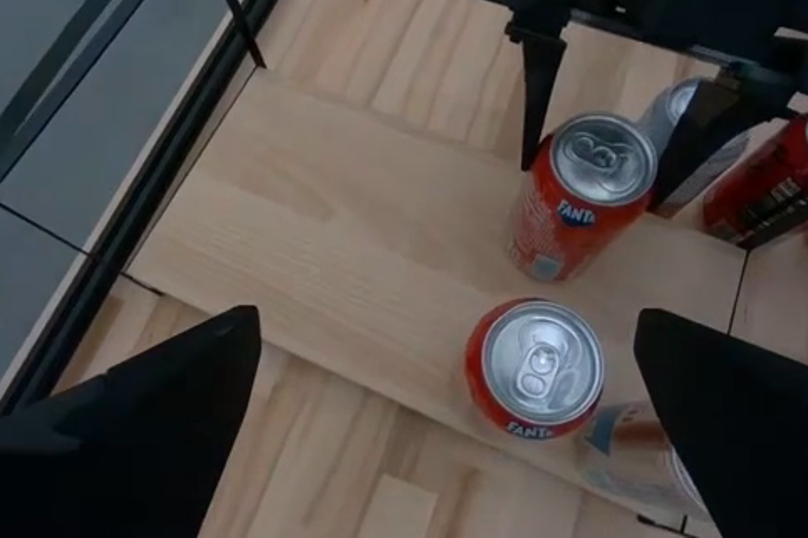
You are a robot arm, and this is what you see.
teleop here, will the canned beverage @ (532, 354) fit between the pads at 4 in open? Return a boolean.
true
Depth of the canned beverage @ (532, 354) from the viewer, in inches?
approximately 9.6 in
